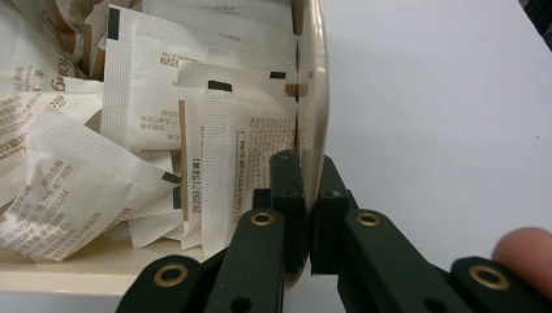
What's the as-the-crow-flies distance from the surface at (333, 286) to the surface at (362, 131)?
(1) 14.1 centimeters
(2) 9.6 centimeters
2
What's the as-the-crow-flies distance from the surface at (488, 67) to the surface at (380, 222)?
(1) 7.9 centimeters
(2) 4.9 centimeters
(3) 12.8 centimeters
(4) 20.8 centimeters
4
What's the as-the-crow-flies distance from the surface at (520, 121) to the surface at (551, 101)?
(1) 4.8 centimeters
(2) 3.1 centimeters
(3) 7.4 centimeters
2
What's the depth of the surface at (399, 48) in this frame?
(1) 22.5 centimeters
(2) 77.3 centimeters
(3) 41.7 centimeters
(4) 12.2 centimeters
1
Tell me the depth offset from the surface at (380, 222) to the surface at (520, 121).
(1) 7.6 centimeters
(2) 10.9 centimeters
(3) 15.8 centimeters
2
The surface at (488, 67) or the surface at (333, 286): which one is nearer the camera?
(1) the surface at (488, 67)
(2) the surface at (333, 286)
2
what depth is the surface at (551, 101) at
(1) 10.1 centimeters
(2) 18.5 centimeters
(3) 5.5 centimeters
2
